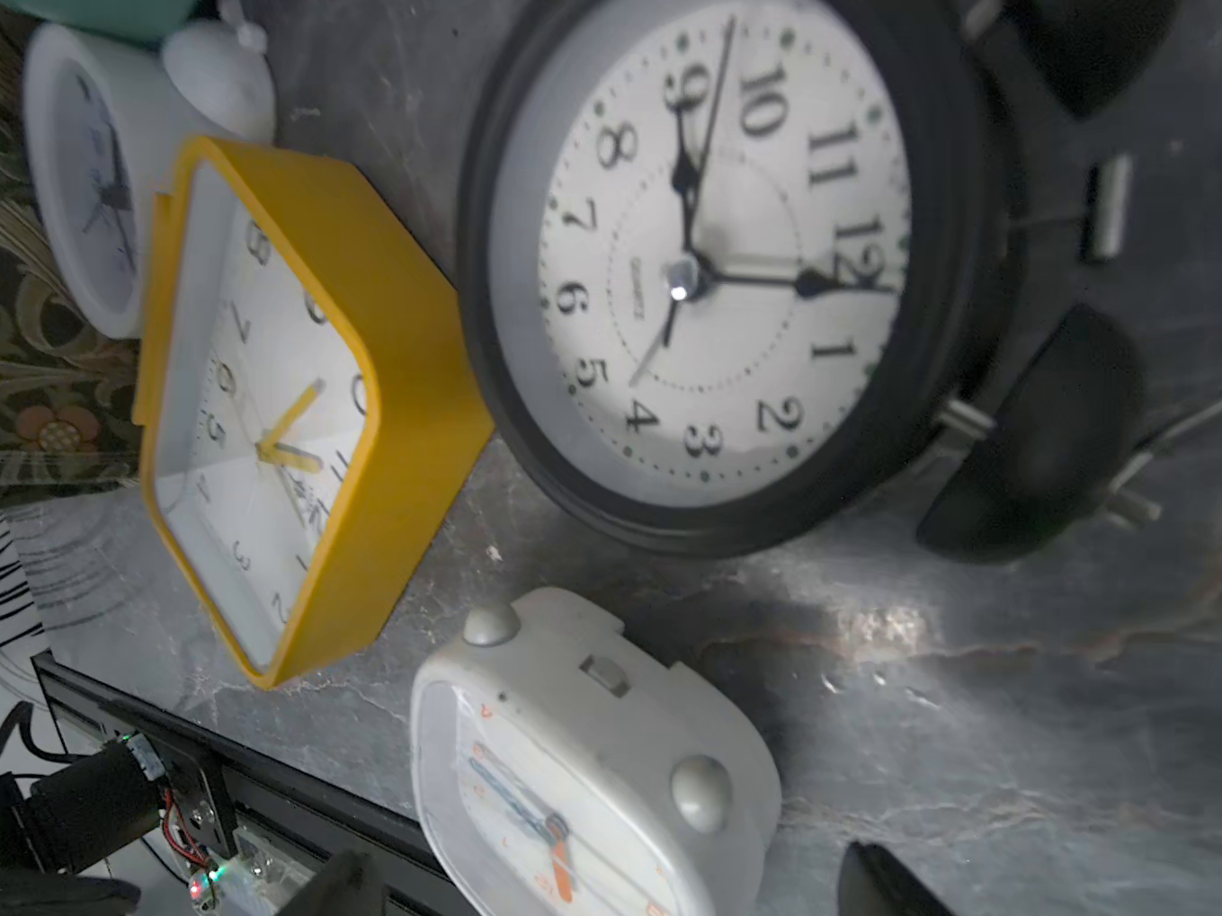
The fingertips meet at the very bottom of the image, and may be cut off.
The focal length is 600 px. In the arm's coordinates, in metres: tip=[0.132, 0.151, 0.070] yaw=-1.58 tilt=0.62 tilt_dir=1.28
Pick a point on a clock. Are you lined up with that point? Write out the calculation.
Clock: at (595, 777)
Where the gripper would land if lowered vertically: (692, 780)
Offset right in the picture ≈ -0.017 m
Offset up in the picture ≈ -0.001 m
Picture right, in the arm's axes = (cos(yaw), sin(yaw)) = (cos(-1.58), sin(-1.58)) = (-0.009, -1.000)
Picture up, in the arm's axes = (-sin(yaw), cos(yaw)) = (1.000, -0.009)
Move = offset right × picture right + offset up × picture up = -0.017 × (-0.009, -1.000) + (-0.001) × (1.000, -0.009) = (-0.001, 0.017) m
Goal = tip + move = (0.132, 0.151) + (-0.001, 0.017) = (0.131, 0.168) m
Length of the move = √((-0.001)² + 0.017²) = 0.017 m
Lined up (within 0.02 m)? 0.017 < 0.02, so yes
